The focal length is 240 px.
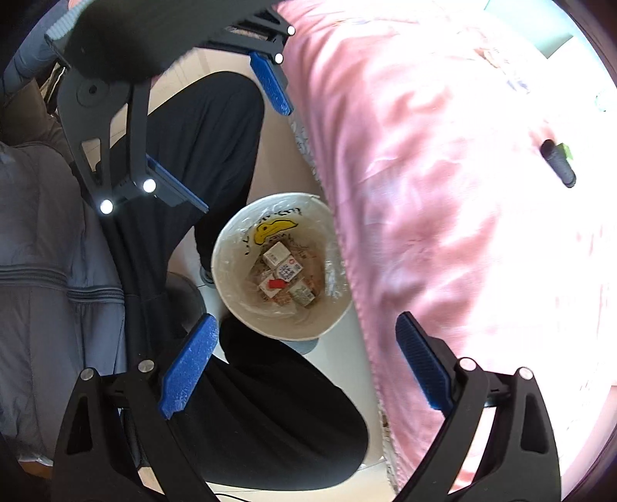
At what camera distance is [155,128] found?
23.9 centimetres

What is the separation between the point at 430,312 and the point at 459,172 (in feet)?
0.385

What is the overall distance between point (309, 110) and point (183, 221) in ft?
0.748

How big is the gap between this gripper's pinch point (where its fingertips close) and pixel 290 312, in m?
0.290

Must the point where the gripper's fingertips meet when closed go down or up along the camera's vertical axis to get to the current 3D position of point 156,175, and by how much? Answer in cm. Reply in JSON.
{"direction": "up", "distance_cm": 8.1}

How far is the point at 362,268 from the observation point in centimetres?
25.1

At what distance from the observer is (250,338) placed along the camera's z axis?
449mm

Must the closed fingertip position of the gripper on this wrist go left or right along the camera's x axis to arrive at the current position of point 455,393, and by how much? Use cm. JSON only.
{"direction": "right", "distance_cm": 4.9}

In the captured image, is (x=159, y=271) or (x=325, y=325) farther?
(x=325, y=325)

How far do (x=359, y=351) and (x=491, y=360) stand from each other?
1.943ft

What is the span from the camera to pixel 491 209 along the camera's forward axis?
0.145 m

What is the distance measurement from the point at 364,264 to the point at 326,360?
0.542 meters

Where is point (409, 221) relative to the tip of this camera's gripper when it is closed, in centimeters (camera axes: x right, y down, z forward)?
(8.4, -6.3, 5.1)

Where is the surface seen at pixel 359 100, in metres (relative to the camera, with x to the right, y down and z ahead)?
(0.051, -0.145, 0.188)

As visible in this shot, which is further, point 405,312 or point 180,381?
point 405,312

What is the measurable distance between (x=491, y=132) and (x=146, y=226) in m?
0.410

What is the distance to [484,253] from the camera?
144 millimetres

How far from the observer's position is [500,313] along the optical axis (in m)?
0.138

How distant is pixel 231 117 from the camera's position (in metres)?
0.291

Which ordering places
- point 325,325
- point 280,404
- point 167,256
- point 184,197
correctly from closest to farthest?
point 184,197, point 280,404, point 167,256, point 325,325

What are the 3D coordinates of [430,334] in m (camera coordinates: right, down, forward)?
(0.105, 0.068, 0.170)

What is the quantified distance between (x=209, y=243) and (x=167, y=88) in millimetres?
940

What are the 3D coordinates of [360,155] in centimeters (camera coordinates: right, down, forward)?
(5.0, -8.9, 20.1)

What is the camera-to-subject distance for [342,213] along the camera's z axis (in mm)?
257

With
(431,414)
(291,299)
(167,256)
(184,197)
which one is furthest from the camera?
(291,299)

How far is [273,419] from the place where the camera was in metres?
0.222
